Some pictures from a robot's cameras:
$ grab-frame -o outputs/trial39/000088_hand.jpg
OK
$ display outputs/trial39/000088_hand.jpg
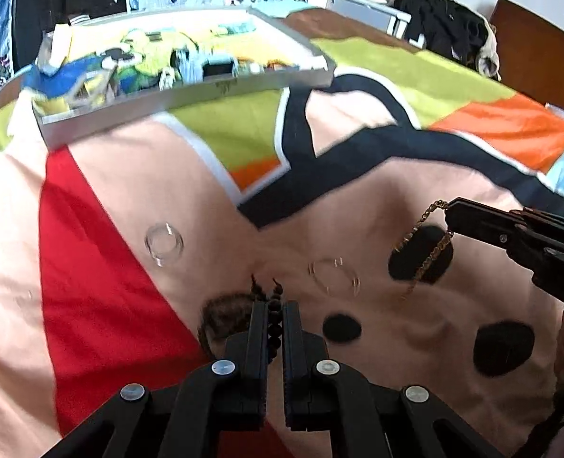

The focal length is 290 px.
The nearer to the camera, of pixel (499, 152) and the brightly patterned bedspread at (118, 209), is the brightly patterned bedspread at (118, 209).
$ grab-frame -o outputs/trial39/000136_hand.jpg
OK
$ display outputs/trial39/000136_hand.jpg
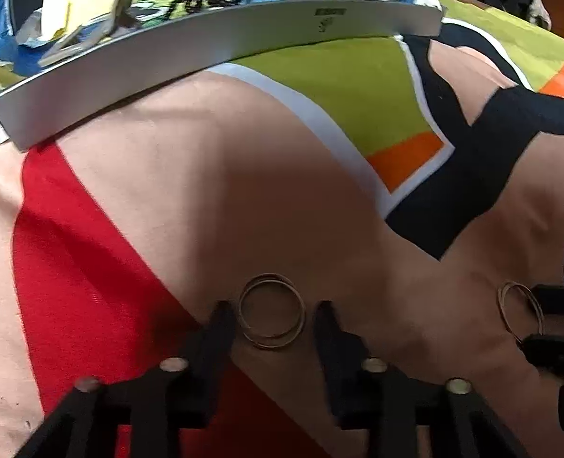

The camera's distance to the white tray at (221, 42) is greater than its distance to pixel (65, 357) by 0.034 meters.
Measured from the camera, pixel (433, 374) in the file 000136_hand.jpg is 0.099 meters away.
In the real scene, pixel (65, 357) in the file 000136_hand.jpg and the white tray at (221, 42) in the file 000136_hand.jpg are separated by 0.159 meters, point to point.
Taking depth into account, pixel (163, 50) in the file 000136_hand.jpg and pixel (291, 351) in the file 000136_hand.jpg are 0.143 meters apart.
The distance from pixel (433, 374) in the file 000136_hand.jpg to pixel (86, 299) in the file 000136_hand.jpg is 0.147 meters.
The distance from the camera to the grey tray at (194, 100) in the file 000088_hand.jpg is 0.255 meters.
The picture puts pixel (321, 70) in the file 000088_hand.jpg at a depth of 0.315 meters.
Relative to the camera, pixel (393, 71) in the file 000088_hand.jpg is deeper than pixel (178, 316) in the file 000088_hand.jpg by 0.211 meters.
